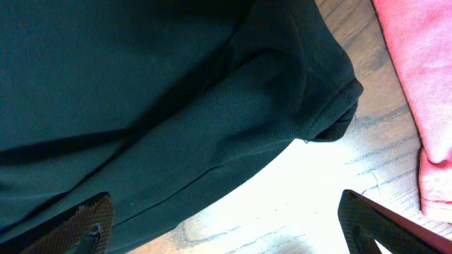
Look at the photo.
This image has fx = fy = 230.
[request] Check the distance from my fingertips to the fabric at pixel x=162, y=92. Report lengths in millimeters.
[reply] The fingertips are 110 millimeters from the fabric at pixel x=162, y=92.
